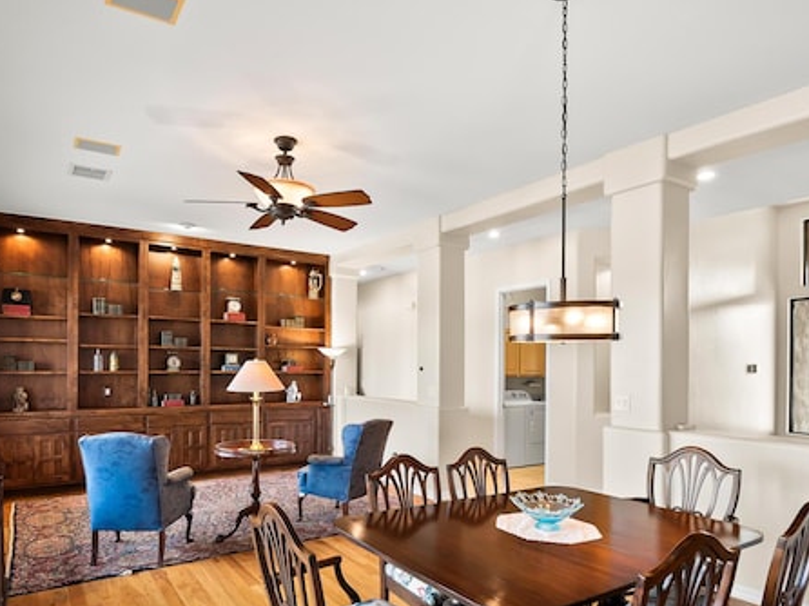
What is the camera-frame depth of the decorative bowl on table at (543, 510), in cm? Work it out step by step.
Edge pixels: (511, 496), (580, 510)
Physical size parallel to the image plane ~ 27.8 cm
Apparent size = sqrt((580 - 511)**2 + (510 - 496)**2) = 70 px
Focal length ~ 560 px
Distance = focal length * physical size / apparent size = 560 * 27.8 / 70 = 222.4 cm
